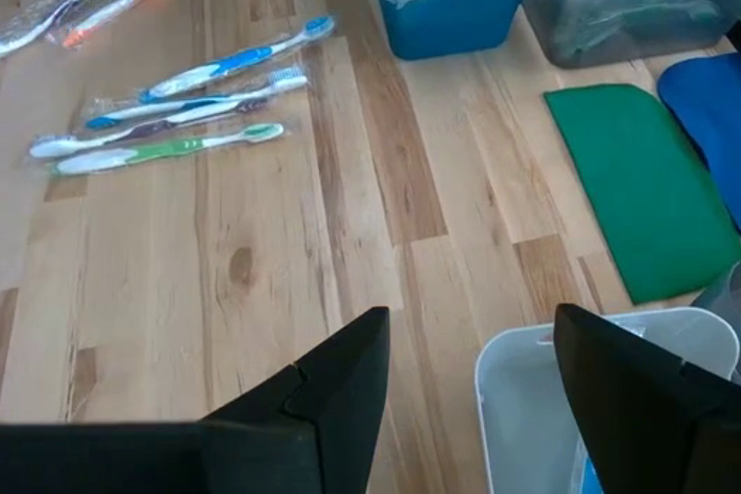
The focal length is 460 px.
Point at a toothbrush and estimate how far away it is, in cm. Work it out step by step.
Pixel: (225, 67)
Edge pixels: (140, 100), (333, 21)
Span in the image = √((333 - 140)² + (100 - 21)²) = 209 px
Physical span ≈ 18.5 cm
Distance = focal length × physical span / span in the image = 460 × 18.5 / 209 = 40.7 cm
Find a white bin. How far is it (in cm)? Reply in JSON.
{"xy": [529, 431], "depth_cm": 28.3}
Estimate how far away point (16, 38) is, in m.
0.427
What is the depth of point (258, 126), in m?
0.383
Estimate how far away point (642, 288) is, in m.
0.326
